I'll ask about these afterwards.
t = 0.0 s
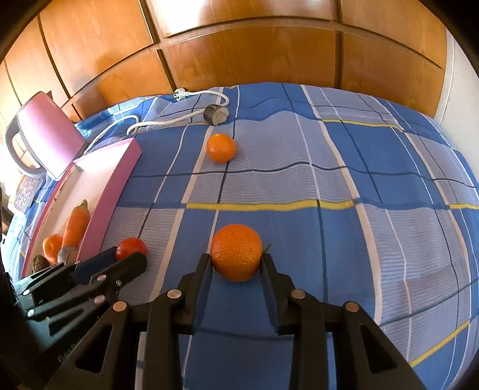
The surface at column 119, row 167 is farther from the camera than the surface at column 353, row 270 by 0.090 m.
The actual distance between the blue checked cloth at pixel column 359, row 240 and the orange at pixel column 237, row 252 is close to 0.103 m.
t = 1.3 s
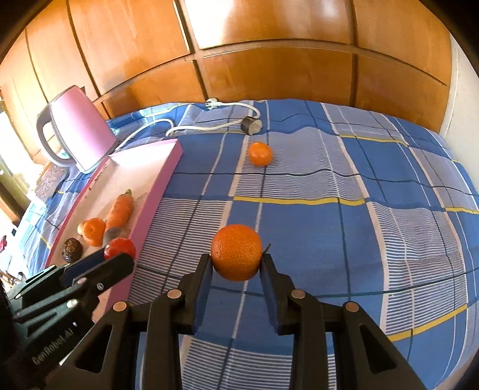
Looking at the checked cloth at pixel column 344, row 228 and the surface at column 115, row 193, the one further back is the surface at column 115, row 193.
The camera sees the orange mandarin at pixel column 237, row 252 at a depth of 0.107 m.
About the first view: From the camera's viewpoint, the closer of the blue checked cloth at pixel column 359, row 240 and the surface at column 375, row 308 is the surface at column 375, row 308.
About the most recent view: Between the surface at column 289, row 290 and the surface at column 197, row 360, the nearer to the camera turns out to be the surface at column 289, row 290.
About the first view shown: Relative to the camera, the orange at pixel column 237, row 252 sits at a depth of 0.107 m.
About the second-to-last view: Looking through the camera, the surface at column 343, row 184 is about 0.160 m away.
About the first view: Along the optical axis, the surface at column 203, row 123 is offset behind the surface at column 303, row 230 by 0.121 m.
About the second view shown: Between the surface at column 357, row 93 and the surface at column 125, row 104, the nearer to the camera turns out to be the surface at column 357, row 93.
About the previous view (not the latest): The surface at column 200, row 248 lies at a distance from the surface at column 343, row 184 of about 0.148 m.
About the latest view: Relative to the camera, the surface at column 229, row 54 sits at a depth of 0.320 m.
